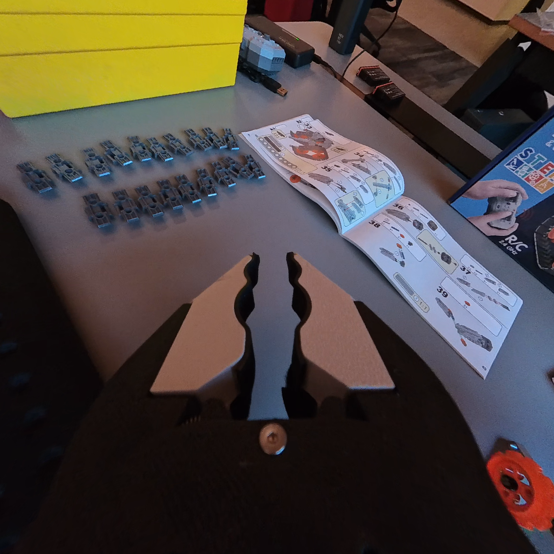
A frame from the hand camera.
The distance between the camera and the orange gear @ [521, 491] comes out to 14.7 cm.
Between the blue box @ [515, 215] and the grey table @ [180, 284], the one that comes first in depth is the grey table.
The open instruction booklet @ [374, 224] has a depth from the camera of 26.2 cm.
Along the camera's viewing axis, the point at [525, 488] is 14.7 cm out.
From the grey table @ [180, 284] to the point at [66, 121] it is 22.9 cm.
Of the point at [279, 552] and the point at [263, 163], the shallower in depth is the point at [279, 552].
